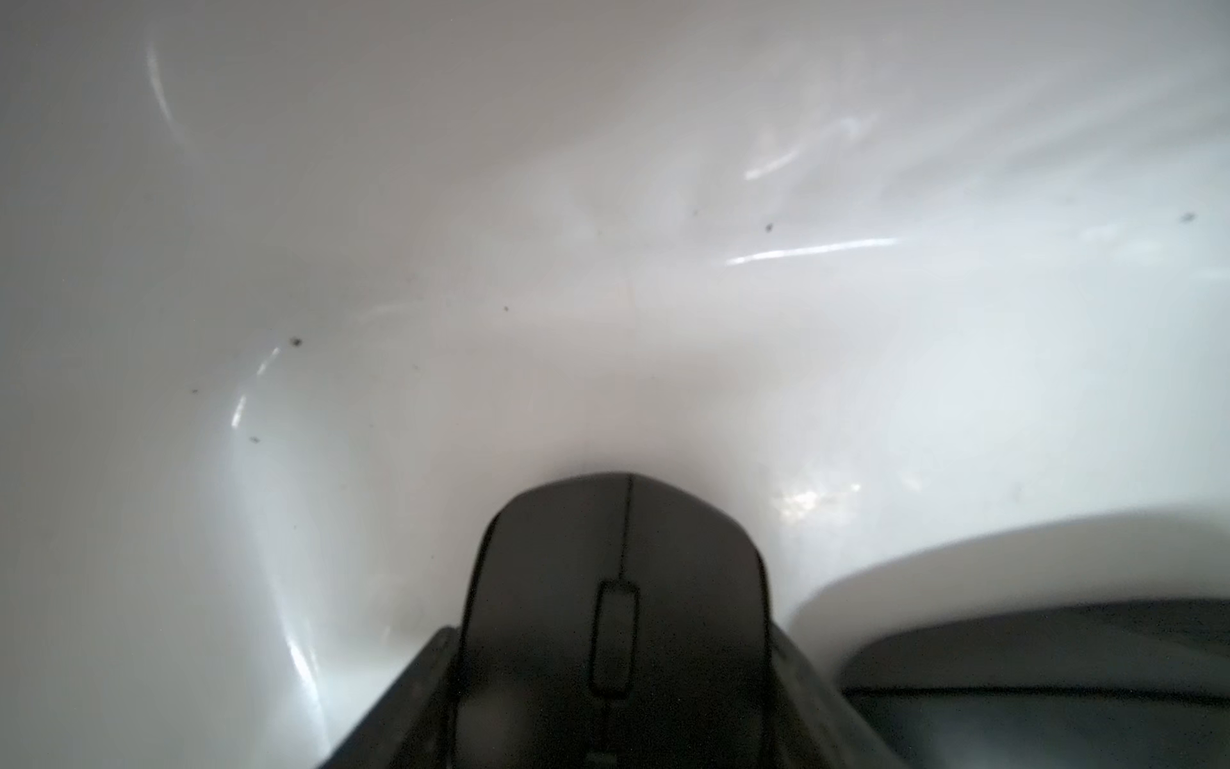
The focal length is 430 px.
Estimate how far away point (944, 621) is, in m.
0.09
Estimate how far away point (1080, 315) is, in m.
0.07
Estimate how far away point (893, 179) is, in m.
0.07
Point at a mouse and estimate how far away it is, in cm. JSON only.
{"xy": [612, 655], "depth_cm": 7.0}
